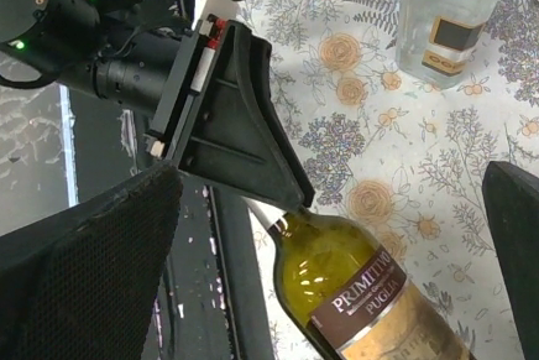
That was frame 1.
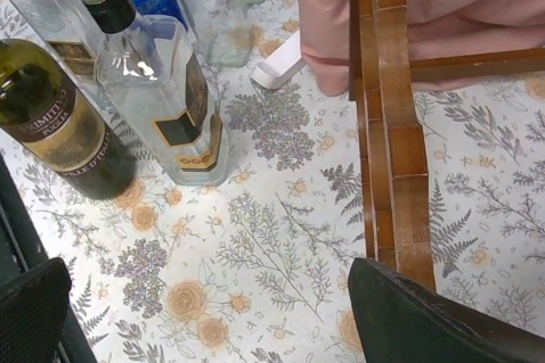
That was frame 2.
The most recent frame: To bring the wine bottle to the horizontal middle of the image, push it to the right.
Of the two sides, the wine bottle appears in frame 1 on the right.
